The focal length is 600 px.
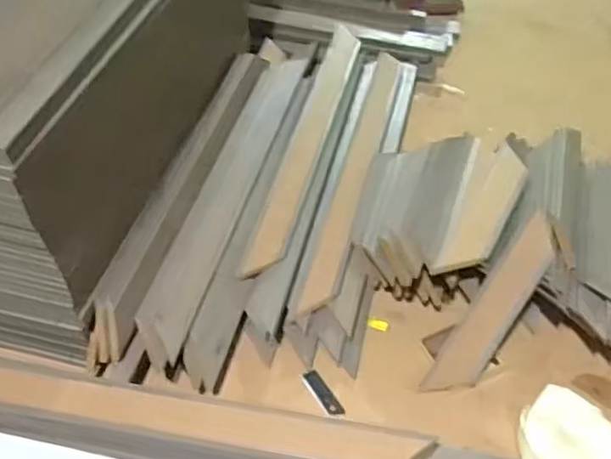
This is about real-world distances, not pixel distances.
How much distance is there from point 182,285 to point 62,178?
7.05 inches

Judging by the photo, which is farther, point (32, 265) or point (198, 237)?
point (198, 237)

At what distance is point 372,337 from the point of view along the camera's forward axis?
0.644 metres

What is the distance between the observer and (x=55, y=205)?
50.2cm

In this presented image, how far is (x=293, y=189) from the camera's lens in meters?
0.743

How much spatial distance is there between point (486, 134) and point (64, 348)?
0.620 meters

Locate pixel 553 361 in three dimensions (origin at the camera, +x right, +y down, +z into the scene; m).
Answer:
(0.262, 0.139, 0.630)

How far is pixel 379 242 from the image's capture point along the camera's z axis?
64.1 cm

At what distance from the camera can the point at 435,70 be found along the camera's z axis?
97.8 centimetres

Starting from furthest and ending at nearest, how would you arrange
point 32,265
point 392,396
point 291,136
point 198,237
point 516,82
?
point 516,82 > point 291,136 > point 198,237 > point 392,396 > point 32,265

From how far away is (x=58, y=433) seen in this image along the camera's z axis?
1.843 feet

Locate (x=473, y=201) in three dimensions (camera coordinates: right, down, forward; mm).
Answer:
(185, -31, 659)

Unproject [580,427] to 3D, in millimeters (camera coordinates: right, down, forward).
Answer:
(251, 180, 545)

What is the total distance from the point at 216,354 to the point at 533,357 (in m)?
0.332

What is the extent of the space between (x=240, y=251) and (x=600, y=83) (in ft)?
2.159

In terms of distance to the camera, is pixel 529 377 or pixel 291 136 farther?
pixel 291 136

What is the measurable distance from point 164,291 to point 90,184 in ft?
0.442

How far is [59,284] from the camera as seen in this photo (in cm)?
54.5

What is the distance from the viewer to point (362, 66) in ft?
3.072

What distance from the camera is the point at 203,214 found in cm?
69.3

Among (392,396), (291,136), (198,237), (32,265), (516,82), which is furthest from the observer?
(516,82)

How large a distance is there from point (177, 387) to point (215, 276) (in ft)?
0.400
